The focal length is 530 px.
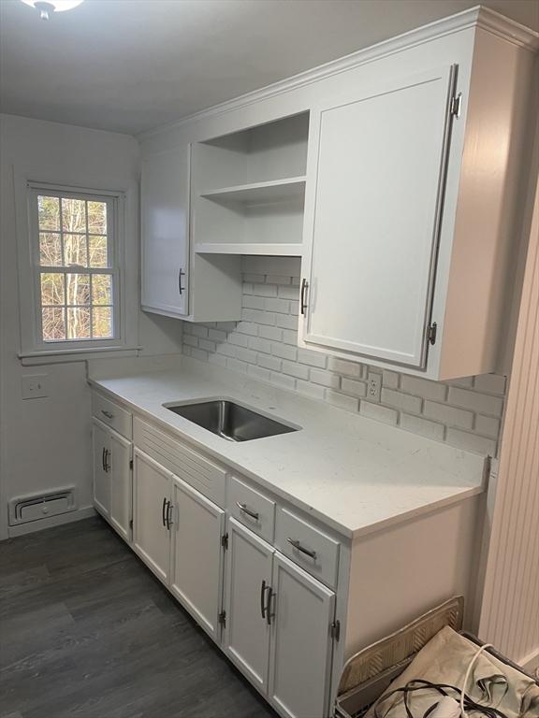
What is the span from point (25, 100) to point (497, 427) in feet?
8.46

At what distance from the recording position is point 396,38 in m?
1.68

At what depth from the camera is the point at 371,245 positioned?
5.99 ft

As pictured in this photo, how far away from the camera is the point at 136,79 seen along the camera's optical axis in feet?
7.25

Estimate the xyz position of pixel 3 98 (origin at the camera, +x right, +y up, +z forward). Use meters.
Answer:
(-1.28, 1.25, 2.57)

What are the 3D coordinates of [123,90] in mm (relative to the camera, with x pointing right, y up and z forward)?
(-645, 1185, 2355)

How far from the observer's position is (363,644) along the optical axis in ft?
5.50

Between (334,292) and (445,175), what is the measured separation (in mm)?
567

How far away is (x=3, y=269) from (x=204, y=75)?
1591 mm

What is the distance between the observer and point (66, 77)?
2.22 meters

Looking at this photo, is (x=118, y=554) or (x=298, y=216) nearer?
(x=298, y=216)

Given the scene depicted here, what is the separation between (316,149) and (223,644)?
78.5 inches

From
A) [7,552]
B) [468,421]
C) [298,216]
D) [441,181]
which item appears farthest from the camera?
[7,552]

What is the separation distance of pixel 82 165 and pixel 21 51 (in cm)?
118

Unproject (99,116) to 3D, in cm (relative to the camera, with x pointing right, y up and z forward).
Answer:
(-90, 128, 282)

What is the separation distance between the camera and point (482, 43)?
4.99 ft

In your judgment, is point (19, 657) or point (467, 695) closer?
point (467, 695)

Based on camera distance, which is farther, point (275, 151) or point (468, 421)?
point (275, 151)

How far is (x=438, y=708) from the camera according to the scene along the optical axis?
1490mm

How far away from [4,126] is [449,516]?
9.49ft

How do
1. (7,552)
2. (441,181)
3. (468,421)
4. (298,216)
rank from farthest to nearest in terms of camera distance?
(7,552), (298,216), (468,421), (441,181)

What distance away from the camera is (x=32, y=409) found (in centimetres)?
317

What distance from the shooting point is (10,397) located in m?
3.08
